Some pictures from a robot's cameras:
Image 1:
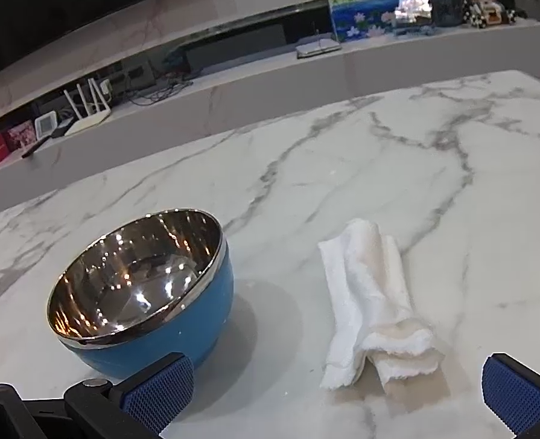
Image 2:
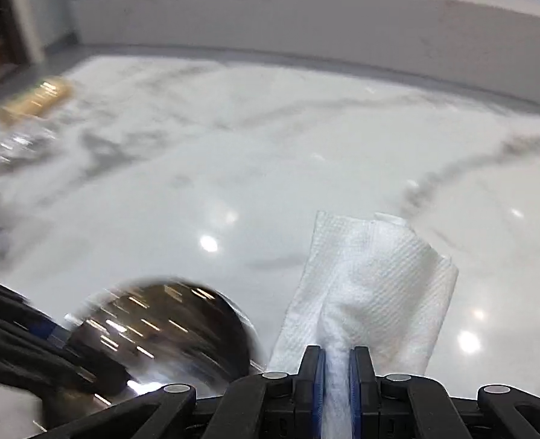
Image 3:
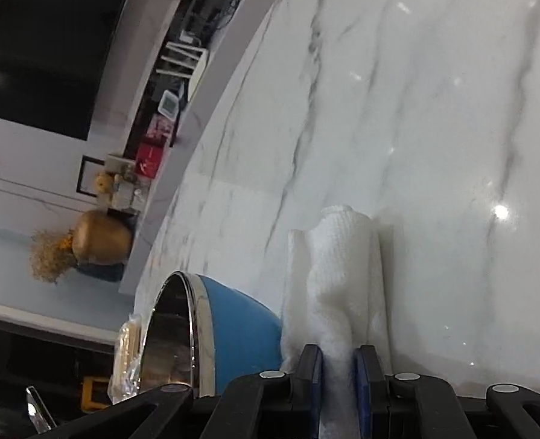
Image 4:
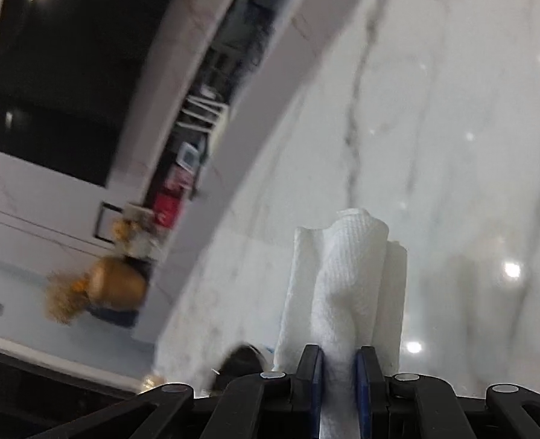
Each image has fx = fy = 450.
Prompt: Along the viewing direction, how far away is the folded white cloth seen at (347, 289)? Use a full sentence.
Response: From where the picture was taken, the folded white cloth seen at (347, 289) is about 13.9 cm away.

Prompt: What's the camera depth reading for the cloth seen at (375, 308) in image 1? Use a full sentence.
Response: The cloth seen at (375, 308) in image 1 appears at a camera distance of 23.3 cm.

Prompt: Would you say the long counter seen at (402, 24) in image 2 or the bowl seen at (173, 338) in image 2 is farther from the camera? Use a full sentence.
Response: Checking the long counter seen at (402, 24) in image 2 against the bowl seen at (173, 338) in image 2, the farther from the camera turns out to be the long counter.

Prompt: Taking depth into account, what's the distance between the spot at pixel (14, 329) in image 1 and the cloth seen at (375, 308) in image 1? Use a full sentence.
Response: In the real scene, the spot at pixel (14, 329) in image 1 and the cloth seen at (375, 308) in image 1 are separated by 34.7 cm, point to point.

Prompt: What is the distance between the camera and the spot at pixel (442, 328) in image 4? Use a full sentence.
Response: The spot at pixel (442, 328) in image 4 has a depth from the camera of 19.0 cm.

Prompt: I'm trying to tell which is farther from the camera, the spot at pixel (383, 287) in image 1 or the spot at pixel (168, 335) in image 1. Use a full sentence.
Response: For the spot at pixel (383, 287) in image 1 versus the spot at pixel (168, 335) in image 1, the deeper object is the spot at pixel (383, 287) in image 1.

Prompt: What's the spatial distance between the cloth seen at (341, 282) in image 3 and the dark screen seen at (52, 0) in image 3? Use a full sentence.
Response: As the crow flies, the cloth seen at (341, 282) in image 3 to the dark screen seen at (52, 0) in image 3 is 172.5 cm.

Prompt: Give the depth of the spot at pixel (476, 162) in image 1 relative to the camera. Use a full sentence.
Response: The estimated depth of the spot at pixel (476, 162) in image 1 from the camera is 39.0 cm.

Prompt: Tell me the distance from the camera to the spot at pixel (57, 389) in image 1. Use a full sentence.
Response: The estimated depth of the spot at pixel (57, 389) in image 1 from the camera is 29.4 cm.

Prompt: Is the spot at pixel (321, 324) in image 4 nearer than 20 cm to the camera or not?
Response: Yes

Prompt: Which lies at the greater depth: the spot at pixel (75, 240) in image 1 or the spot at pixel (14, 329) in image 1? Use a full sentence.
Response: Of the spot at pixel (75, 240) in image 1 and the spot at pixel (14, 329) in image 1, the camera is farther from the spot at pixel (75, 240) in image 1.

